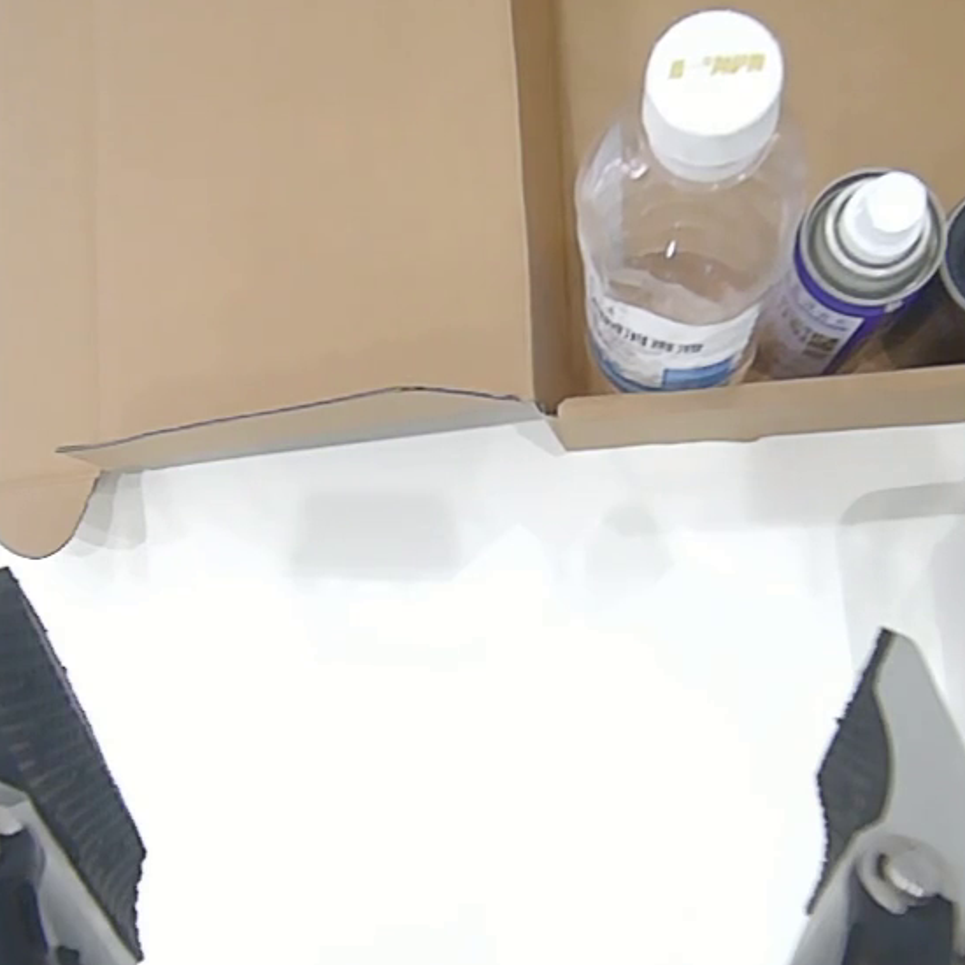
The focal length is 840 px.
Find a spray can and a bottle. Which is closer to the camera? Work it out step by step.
Spray can: pixel (865, 248), depth ≈ 24.7 cm
Bottle: pixel (693, 190), depth ≈ 20.7 cm
Compare the depths: 20.7 < 24.7
Closer to the camera: bottle
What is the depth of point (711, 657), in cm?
35.7
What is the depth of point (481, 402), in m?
0.301
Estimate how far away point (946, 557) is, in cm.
34.0
